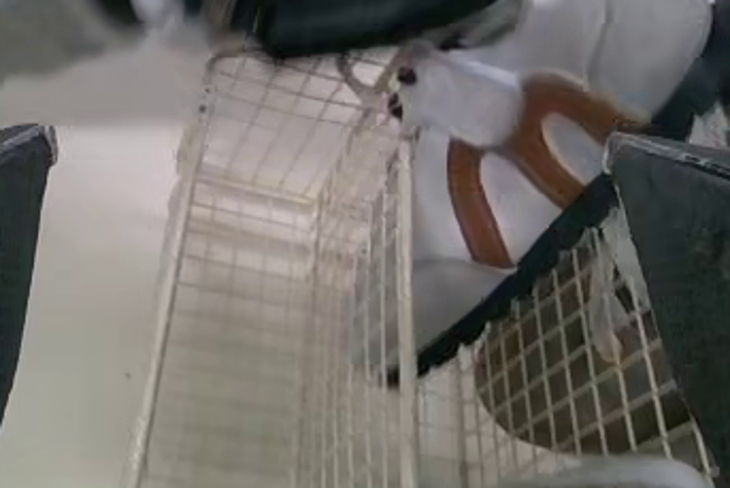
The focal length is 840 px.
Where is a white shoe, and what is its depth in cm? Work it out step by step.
Location: (516, 114)
Edges: (414, 66), (583, 187)
Apparent size = sqrt((583 - 414)^2 + (187 - 66)^2) = 208 px
Actual size ≈ 6.0 cm
Depth = focal length * actual size / apparent size = 840 * 6.0 / 208 = 24.2 cm
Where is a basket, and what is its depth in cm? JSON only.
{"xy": [288, 258], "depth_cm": 36.4}
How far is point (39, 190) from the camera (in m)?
0.098
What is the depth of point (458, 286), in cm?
26.1
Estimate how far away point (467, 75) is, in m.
0.236
